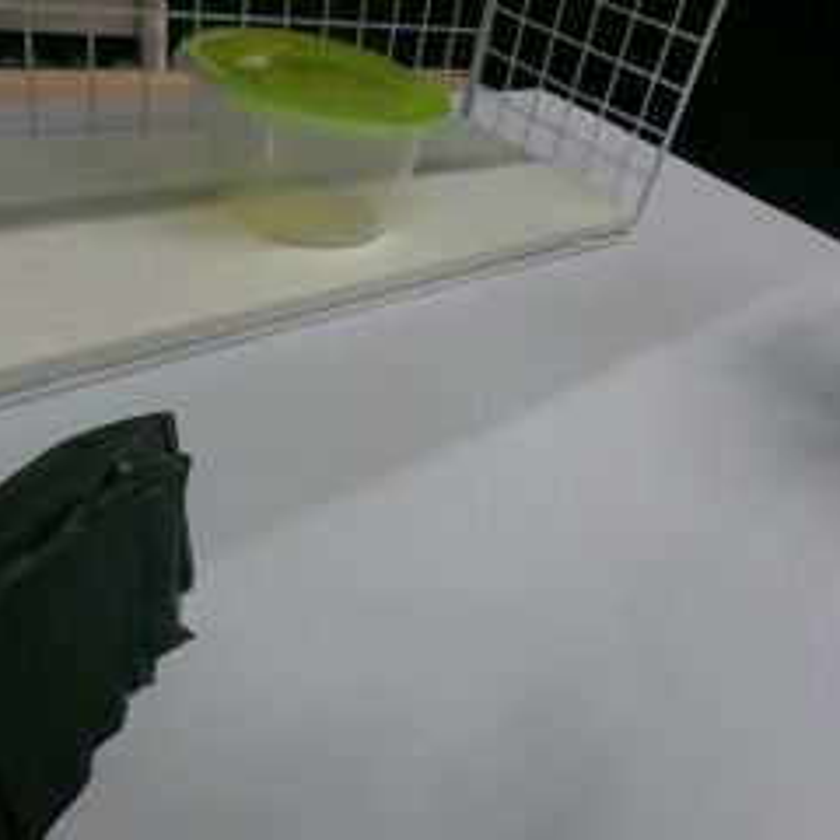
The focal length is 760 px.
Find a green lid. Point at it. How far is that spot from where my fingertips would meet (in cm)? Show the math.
Where the fingertips would meet: pixel (547, 470), depth ≈ 11.4 cm
Green lid: pixel (299, 78), depth ≈ 31.8 cm
Ahead = object depth − fingertip depth = 31.8 − 11.4 = 20.4 cm
Right of the fingertips ≈ -8.7 cm
Down from the fingertips ≈ -15.1 cm
Straight-line distance = √(ahead² + right² + down²) = √(20.4² + (-8.7)² + (-15.1)²) = 26.8 cm
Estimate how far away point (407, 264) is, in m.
0.340
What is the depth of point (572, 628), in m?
0.222
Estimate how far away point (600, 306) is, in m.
0.389
